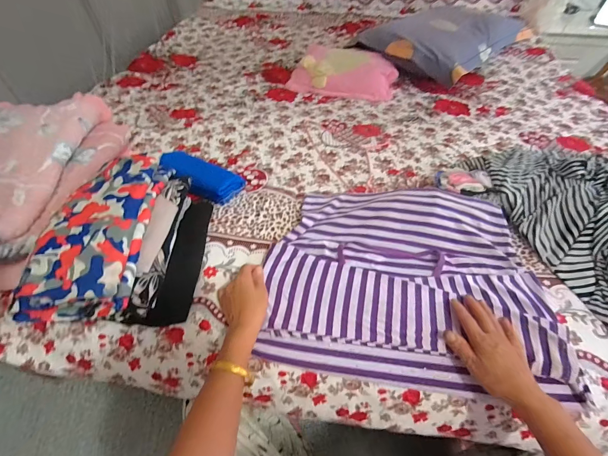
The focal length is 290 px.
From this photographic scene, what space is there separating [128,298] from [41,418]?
0.747 meters

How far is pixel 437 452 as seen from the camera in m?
0.655

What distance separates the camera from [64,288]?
36.4cm

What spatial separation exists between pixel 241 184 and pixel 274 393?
43.3cm

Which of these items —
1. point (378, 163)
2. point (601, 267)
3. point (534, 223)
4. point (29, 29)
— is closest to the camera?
point (601, 267)

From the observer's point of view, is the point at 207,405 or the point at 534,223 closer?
the point at 207,405

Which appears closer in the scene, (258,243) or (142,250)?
(142,250)

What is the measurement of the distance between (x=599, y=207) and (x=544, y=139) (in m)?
0.364

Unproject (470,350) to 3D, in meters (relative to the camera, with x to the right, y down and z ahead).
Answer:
(0.225, 0.166, 0.392)

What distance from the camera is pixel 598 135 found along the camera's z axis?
0.818 meters

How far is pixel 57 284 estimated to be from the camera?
1.204 feet

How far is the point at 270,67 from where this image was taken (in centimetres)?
114.0

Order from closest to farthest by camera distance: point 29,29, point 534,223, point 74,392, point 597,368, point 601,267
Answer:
1. point 597,368
2. point 601,267
3. point 534,223
4. point 74,392
5. point 29,29

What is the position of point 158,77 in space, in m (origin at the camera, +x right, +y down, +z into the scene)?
(-0.529, -0.544, 1.047)

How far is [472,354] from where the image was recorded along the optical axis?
0.387 m

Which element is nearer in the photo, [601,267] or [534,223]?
[601,267]

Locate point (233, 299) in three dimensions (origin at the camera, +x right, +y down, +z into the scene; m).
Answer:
(-0.106, 0.108, 0.438)

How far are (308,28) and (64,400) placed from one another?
1.675m

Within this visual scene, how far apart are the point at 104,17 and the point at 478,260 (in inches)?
66.81

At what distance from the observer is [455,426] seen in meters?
0.406

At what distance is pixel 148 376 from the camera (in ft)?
1.486

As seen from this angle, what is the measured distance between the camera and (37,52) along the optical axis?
1066 mm

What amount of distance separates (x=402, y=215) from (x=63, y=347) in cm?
62.7
